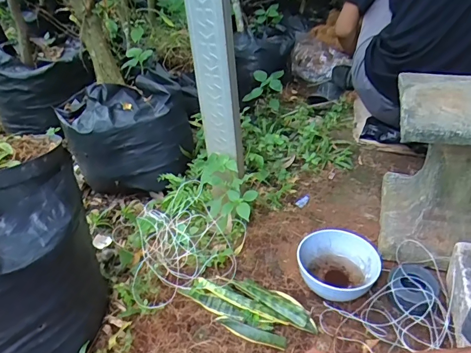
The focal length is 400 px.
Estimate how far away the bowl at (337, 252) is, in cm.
74.9
